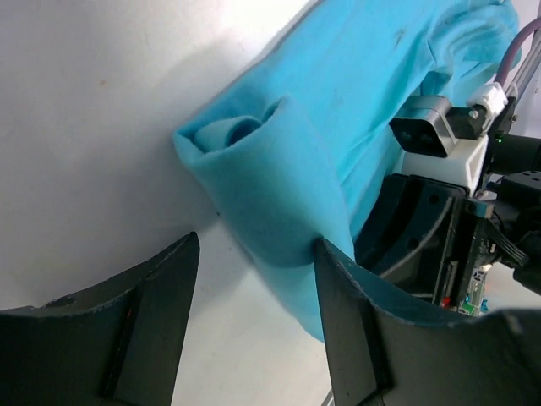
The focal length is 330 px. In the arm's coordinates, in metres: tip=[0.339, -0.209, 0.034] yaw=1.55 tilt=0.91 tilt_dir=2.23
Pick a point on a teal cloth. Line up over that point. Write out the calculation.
Teal cloth: pixel (292, 151)
Where the gripper would land: (256, 244)
Gap right in the picture ≈ 0.002 m
Gap up in the picture ≈ 0.044 m
Picture right, in the arm's axes = (cos(yaw), sin(yaw)) = (cos(1.55), sin(1.55)) = (0.021, 1.000)
Picture up, in the arm's axes = (-sin(yaw), cos(yaw)) = (-1.000, 0.021)
Move = gap right × picture right + gap up × picture up = 0.002 × (0.021, 1.000) + 0.044 × (-1.000, 0.021) = (-0.044, 0.003) m
Goal = tip + move = (0.339, -0.209) + (-0.044, 0.003) = (0.295, -0.206) m
Length of the move = √((-0.044)² + 0.003²) = 0.044 m
Lined up to begin with (within 0.02 m)? 0.044 ≥ 0.02, so no
